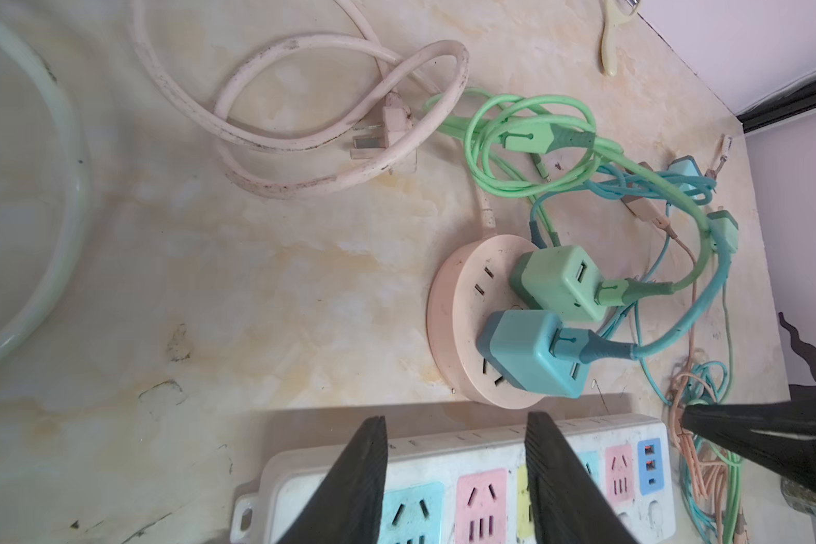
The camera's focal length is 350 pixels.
Taking x to grow rightward, would the offset dx = x_centre - x_object for the green plug at (556, 282) be negative or positive? -> negative
If the green plug at (556, 282) were dragged vertically to the bottom of the photo, would the bottom-left quarter contain it? -> no
